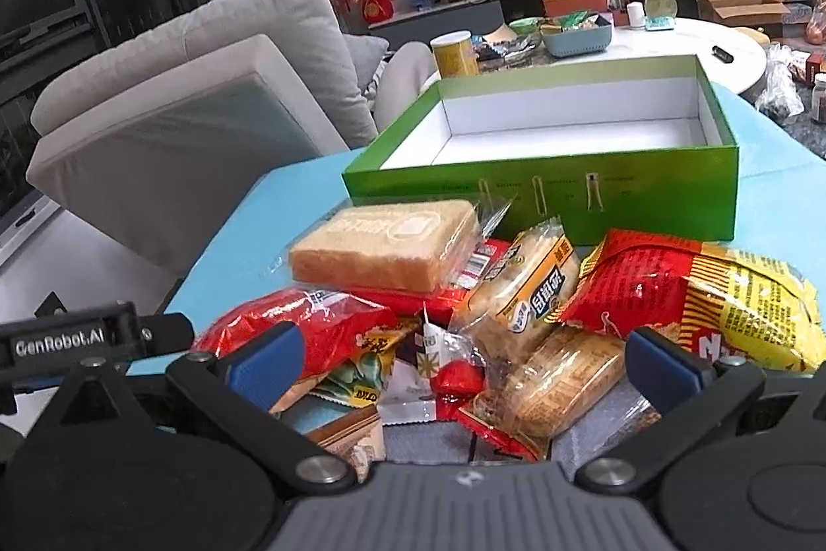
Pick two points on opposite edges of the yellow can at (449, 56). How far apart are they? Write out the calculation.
Physical span ≈ 8.3 cm
Opposite edges: (435, 59), (474, 51)
Apparent span = √((474 - 435)² + (59 - 51)²) = 40 px
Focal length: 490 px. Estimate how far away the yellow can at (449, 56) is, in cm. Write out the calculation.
Distance = focal length · physical span / apparent span = 490 · 8.3 / 40 = 101.7 cm
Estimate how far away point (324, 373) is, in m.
0.24
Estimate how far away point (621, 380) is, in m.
0.23
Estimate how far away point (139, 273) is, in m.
1.18
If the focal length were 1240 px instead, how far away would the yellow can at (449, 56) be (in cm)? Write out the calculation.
Distance = focal length · physical span / apparent span = 1240 · 8.3 / 40 = 257.3 cm
